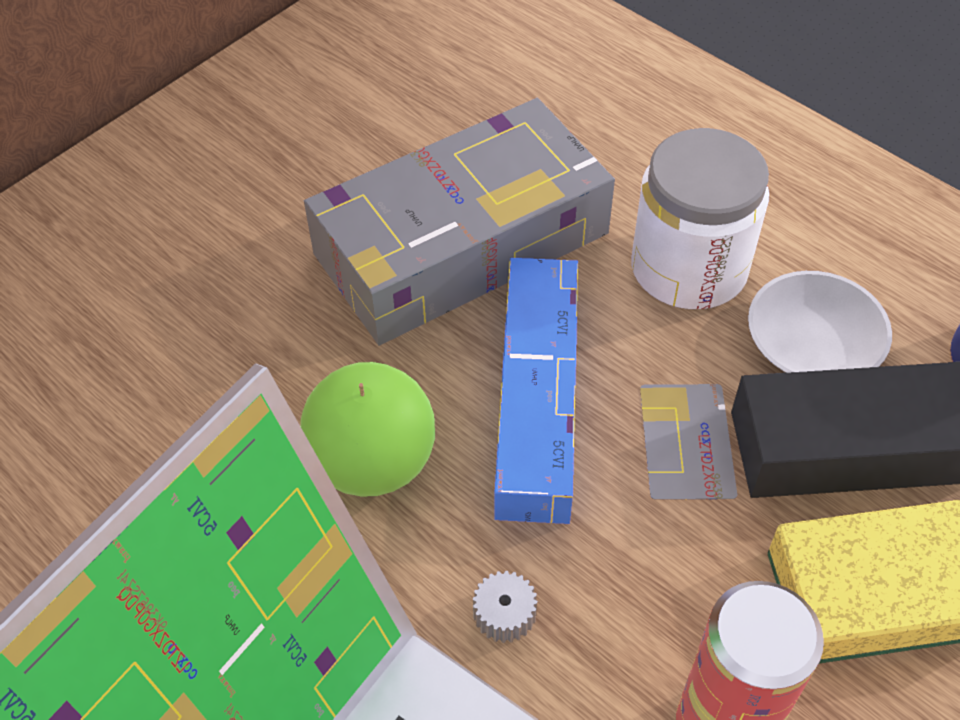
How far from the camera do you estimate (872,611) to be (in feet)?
2.205

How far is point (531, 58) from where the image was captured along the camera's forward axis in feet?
3.258

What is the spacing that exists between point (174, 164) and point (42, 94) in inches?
4.26

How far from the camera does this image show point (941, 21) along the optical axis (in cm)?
207.8

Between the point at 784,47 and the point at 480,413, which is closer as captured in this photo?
the point at 480,413

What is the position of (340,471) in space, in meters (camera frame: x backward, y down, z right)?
(-0.710, 0.065, -0.082)

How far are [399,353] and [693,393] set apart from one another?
0.649 ft

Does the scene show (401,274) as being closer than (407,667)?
No

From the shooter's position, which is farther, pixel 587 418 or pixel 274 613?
pixel 587 418

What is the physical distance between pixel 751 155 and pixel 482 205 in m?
0.180

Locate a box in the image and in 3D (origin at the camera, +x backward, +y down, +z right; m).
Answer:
(458,217), at (-0.815, -0.096, -0.014)

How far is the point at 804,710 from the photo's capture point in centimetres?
67.6

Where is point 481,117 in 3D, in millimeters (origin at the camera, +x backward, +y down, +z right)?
(-953, -190, 1)

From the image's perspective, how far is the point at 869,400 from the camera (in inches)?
29.27

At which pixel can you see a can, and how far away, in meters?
(753, 655), 0.554 meters

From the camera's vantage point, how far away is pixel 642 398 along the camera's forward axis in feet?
2.614

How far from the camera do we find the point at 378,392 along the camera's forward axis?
71.2 centimetres

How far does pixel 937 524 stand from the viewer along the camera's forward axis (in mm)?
703

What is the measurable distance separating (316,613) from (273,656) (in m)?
0.031
